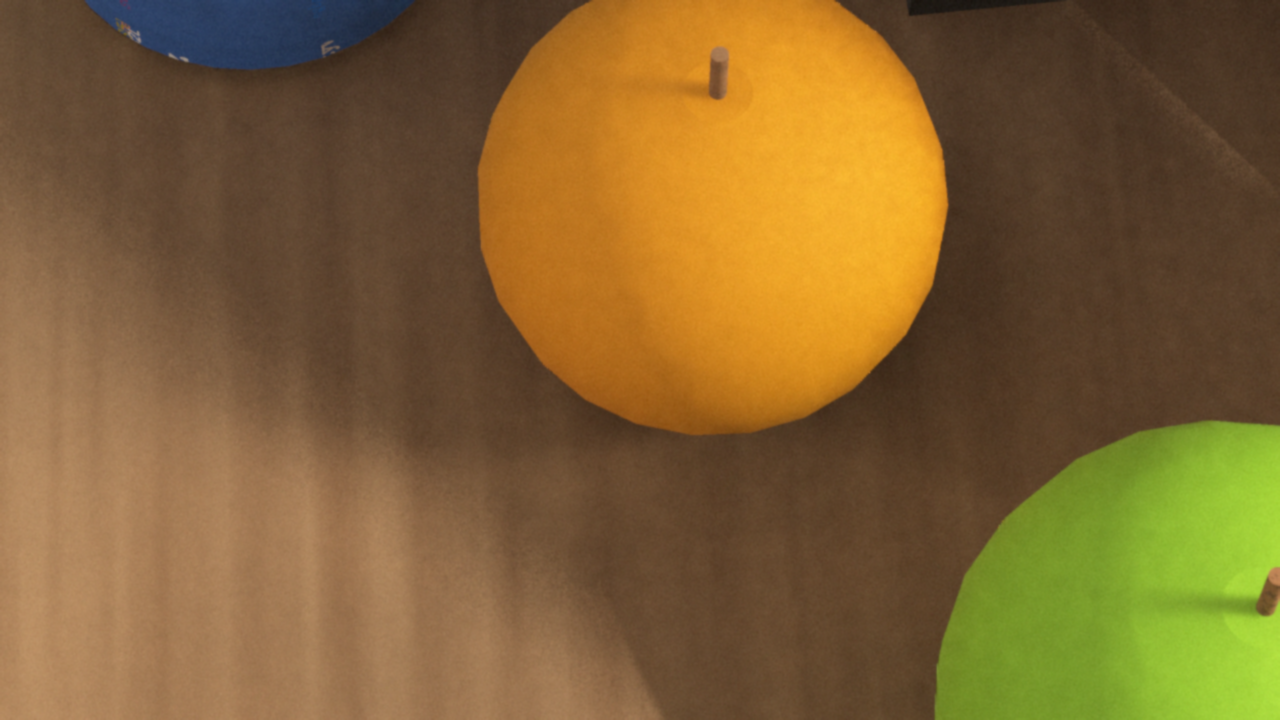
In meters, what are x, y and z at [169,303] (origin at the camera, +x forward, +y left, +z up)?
(0.593, 0.072, 0.009)

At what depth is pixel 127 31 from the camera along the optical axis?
606 mm

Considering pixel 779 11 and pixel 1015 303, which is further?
pixel 1015 303

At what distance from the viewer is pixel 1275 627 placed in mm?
493

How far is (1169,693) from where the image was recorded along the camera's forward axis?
1.613 feet

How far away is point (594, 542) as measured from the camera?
0.576 m

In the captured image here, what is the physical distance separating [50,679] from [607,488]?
3.40 inches

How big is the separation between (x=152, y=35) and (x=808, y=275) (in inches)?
4.90

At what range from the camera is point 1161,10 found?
61.8 cm

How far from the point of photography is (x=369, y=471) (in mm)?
581

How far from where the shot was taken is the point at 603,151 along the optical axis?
21.16 inches

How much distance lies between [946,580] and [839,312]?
0.175 ft

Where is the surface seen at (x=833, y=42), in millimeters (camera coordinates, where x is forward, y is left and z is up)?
(547, -27, 45)

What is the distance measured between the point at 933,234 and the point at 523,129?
0.198 feet

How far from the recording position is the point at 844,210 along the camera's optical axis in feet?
1.764

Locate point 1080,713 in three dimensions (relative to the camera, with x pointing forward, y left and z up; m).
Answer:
(0.496, -0.056, -0.045)

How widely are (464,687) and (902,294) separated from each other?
0.086 metres

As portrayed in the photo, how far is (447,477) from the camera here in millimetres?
580

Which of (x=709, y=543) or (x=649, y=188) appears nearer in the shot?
(x=649, y=188)

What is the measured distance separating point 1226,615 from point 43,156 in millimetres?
210
